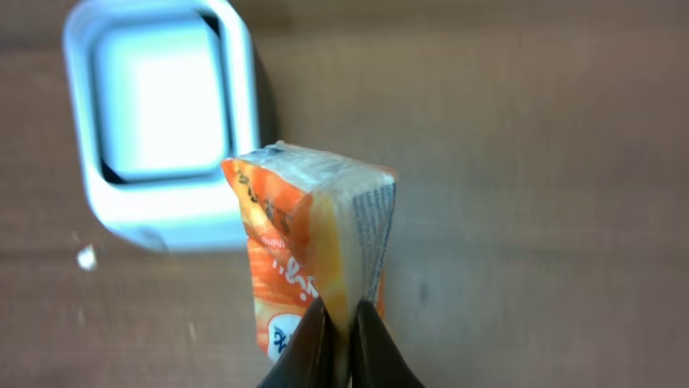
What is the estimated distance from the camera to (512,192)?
0.217m

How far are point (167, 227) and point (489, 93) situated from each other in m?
0.217

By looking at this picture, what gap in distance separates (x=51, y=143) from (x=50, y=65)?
7.0 cm

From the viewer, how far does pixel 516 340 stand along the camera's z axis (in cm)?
19.5

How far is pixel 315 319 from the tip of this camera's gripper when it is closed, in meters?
0.016

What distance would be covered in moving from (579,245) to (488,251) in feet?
0.176

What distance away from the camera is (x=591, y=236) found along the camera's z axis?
206 millimetres

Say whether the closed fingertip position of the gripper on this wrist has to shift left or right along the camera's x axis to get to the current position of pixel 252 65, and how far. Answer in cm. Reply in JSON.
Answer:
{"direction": "left", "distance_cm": 4.4}

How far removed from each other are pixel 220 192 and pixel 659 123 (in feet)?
0.886

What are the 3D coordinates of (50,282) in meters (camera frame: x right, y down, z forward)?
(-0.192, 0.060, 0.228)

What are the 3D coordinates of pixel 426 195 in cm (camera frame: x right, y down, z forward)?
(5.4, 0.2, 22.2)

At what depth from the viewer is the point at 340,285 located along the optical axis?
0.086 meters

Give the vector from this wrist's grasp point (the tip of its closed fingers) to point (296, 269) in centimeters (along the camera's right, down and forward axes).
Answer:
(-1.3, -1.2, 1.0)

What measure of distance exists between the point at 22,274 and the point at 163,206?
0.485ft

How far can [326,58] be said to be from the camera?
0.254m

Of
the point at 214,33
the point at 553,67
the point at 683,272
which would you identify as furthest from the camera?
the point at 553,67

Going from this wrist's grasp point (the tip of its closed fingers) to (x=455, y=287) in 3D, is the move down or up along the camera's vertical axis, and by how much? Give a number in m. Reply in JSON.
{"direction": "down", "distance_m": 0.021}

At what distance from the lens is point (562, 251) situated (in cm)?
20.6

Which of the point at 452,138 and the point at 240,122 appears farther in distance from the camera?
the point at 452,138

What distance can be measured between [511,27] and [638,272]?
0.583 feet

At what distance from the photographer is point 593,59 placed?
236mm

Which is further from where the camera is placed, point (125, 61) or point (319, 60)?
point (319, 60)

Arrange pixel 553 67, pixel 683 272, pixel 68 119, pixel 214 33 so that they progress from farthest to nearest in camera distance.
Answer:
1. pixel 68 119
2. pixel 553 67
3. pixel 683 272
4. pixel 214 33

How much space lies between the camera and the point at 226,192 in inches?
6.61

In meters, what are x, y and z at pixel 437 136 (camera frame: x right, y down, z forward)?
(0.064, -0.037, 0.231)

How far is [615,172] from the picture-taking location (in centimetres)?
21.5
